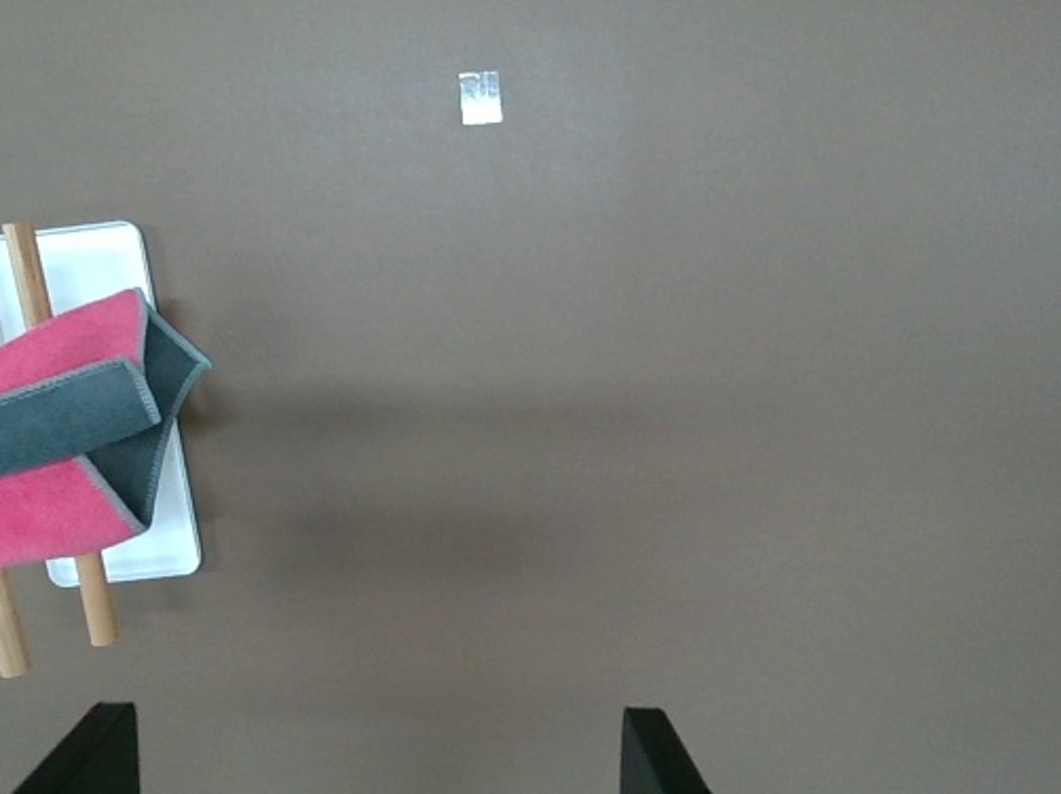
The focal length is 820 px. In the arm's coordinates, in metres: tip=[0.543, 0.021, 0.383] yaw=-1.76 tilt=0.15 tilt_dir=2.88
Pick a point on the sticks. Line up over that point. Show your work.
Sticks: pixel (1, 624)
Where the gripper would land: (426, 364)
Gap right in the picture ≈ -0.228 m
Gap up in the picture ≈ -0.110 m
Picture right, in the arm's axes = (cos(yaw), sin(yaw)) = (cos(-1.76), sin(-1.76)) = (-0.188, -0.982)
Picture up, in the arm's axes = (-sin(yaw), cos(yaw)) = (0.982, -0.188)
Move = gap right · picture right + gap up · picture up = -0.228 · (-0.188, -0.982) + (-0.110) · (0.982, -0.188) = (-0.065, 0.245) m
New position = tip + move = (0.543, 0.021) + (-0.065, 0.245) = (0.478, 0.266) m
Length of the move = √((-0.065)² + 0.245²) = 0.253 m
Lined up before moving (within 0.02 m)? 0.253 ≥ 0.02, so no
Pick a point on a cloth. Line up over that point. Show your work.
Cloth: pixel (28, 446)
Where the gripper would land: (426, 364)
Gap right in the picture ≈ -0.202 m
Gap up in the picture ≈ -0.013 m
Picture right, in the arm's axes = (cos(yaw), sin(yaw)) = (cos(-1.76), sin(-1.76)) = (-0.188, -0.982)
Picture up, in the arm's axes = (-sin(yaw), cos(yaw)) = (0.982, -0.188)
Move = gap right · picture right + gap up · picture up = -0.202 · (-0.188, -0.982) + (-0.013) · (0.982, -0.188) = (0.025, 0.201) m
New position = tip + move = (0.543, 0.021) + (0.025, 0.201) = (0.568, 0.222) m
Length of the move = √(0.025² + 0.201²) = 0.203 m
Lined up before moving (within 0.02 m)? 0.203 ≥ 0.02, so no
